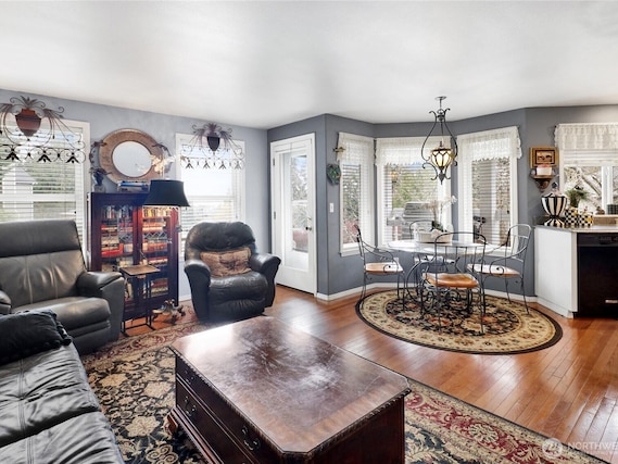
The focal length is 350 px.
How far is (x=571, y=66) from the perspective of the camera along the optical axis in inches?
123

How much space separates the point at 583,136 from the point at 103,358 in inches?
227

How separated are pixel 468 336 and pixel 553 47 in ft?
8.16

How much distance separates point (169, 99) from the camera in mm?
3787

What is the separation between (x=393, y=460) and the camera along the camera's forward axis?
1.49 meters

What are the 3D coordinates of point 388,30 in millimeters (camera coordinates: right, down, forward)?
(534, -1365, 2375)

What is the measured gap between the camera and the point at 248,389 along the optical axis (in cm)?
148

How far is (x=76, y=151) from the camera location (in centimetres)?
373

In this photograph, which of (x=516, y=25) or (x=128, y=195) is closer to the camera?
(x=516, y=25)

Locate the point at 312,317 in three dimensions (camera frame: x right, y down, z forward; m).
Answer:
(0.03, 0.97, 3.93)

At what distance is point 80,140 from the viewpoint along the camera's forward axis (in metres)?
3.75

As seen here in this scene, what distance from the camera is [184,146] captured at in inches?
180

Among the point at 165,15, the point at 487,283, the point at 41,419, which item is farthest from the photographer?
the point at 487,283

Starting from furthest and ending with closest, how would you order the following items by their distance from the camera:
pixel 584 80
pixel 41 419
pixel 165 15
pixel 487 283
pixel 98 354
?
pixel 487 283 → pixel 584 80 → pixel 98 354 → pixel 165 15 → pixel 41 419

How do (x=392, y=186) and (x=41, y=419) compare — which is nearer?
(x=41, y=419)

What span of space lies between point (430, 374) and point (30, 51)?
3.85 m

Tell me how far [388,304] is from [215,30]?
3.43 m

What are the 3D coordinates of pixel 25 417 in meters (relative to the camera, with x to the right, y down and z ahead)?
(-1.08, 0.70, 1.27)

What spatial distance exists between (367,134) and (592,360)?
3592 millimetres

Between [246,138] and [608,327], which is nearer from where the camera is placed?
[608,327]

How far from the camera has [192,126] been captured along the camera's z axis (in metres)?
4.63

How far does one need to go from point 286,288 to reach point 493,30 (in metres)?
3.98

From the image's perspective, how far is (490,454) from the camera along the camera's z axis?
70.0 inches
